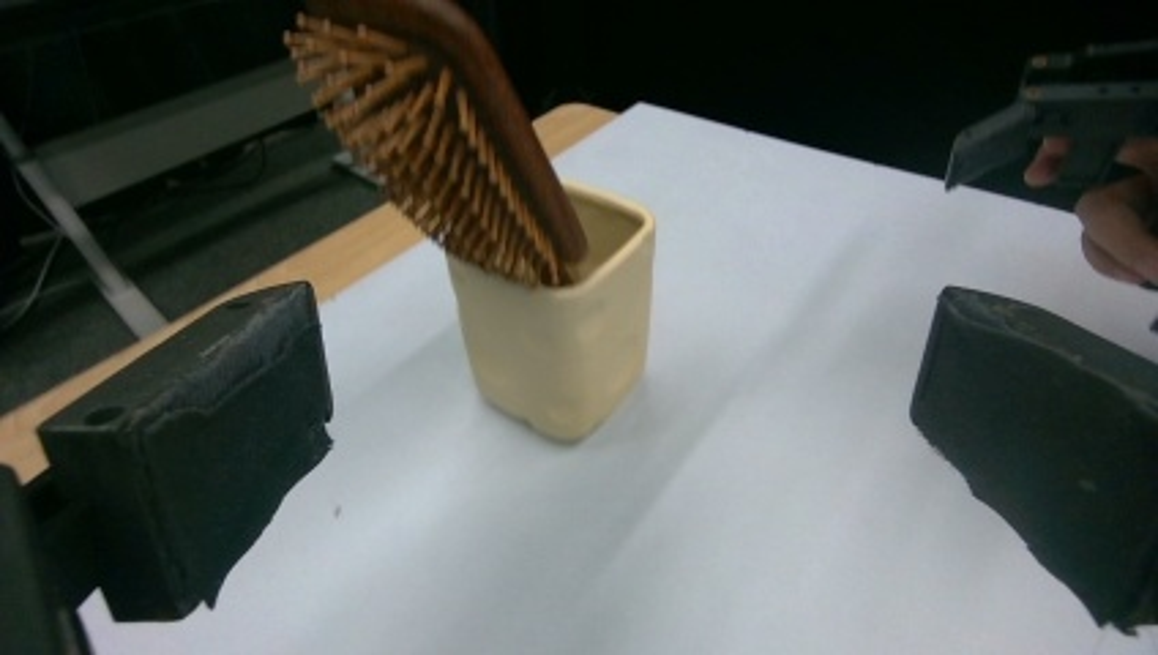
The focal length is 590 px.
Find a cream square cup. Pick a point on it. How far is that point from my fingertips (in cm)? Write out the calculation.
Where the fingertips would meet: pixel (632, 361), depth ≈ 11.2 cm
Cream square cup: pixel (553, 337), depth ≈ 26.3 cm
Ahead = object depth - fingertip depth = 26.3 - 11.2 = 15.1 cm
Right of the fingertips ≈ -2.1 cm
Down from the fingertips ≈ -0.2 cm
Distance = √(ahead² + right² + down²) = √(15.1² + (-2.1)² + (-0.2)²) = 15.2 cm
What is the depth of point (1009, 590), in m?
0.258
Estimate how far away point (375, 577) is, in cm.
27.1
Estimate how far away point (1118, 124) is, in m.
0.237
